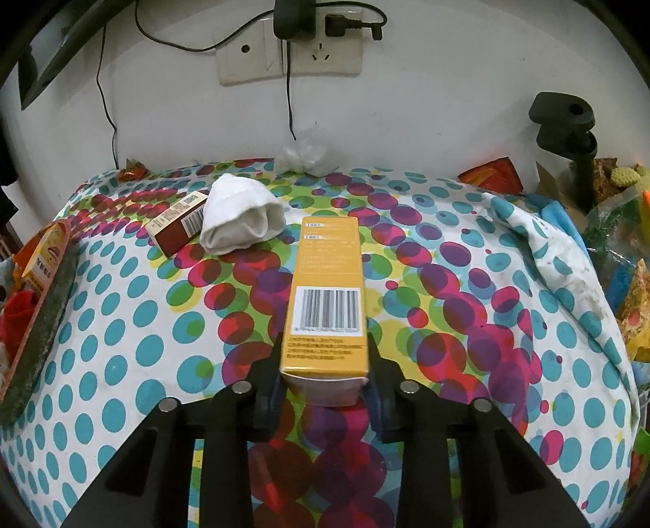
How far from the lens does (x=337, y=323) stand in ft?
0.30

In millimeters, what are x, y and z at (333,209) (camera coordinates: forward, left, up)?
(222, -8, 60)

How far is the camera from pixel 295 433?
104 mm

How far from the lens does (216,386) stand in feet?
0.39

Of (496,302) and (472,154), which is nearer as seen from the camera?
(496,302)

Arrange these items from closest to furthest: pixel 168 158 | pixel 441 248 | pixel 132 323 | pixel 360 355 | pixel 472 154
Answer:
pixel 360 355 → pixel 132 323 → pixel 441 248 → pixel 472 154 → pixel 168 158

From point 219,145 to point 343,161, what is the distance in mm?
175

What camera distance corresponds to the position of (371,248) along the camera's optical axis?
18.8 cm

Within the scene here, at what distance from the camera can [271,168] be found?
284mm

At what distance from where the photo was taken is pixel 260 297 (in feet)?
0.52

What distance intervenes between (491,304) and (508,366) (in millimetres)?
53

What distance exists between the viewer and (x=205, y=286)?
0.17 meters

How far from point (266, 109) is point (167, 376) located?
0.29m

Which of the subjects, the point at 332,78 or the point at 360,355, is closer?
the point at 360,355

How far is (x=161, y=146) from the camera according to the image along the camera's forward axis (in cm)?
30.0

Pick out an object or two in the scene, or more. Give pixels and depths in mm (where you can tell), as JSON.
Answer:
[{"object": "rolled white sock", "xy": [240, 219], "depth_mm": 167}, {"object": "dark red carton", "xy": [179, 228], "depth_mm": 185}, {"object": "long yellow box", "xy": [325, 293], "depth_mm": 100}, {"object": "wall socket plate", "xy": [252, 61]}, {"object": "counter", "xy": [122, 325], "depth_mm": 143}]

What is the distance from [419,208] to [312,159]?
12.3 cm

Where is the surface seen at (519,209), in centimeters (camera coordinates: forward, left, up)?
(16.5, -17.2, 5.9)
